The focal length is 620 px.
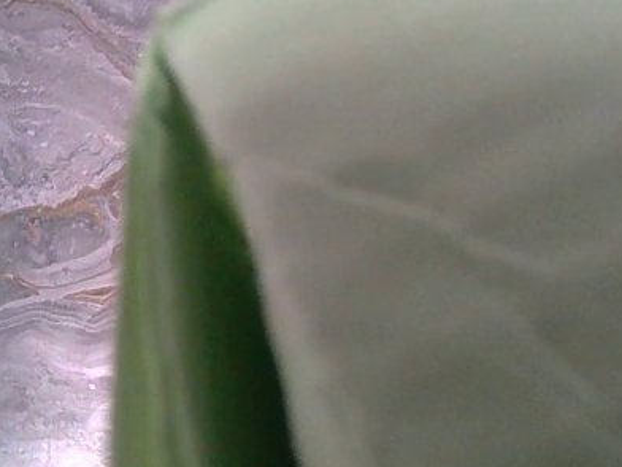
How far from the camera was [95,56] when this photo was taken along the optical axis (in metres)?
0.256

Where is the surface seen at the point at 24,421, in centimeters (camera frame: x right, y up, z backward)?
(-11.8, -7.7, -26.3)

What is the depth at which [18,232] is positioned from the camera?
0.842 ft

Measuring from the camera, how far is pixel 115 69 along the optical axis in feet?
0.845

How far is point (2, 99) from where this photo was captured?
0.251m

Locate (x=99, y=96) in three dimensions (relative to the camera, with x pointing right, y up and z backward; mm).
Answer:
(-87, 57, -258)

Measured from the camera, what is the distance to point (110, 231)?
26.3 cm

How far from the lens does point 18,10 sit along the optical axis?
0.249 metres

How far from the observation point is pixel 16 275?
25.8 centimetres

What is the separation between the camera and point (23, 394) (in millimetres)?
262

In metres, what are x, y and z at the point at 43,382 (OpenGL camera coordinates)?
(-0.110, -0.061, -0.263)

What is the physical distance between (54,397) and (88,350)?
0.93 inches

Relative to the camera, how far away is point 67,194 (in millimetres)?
259
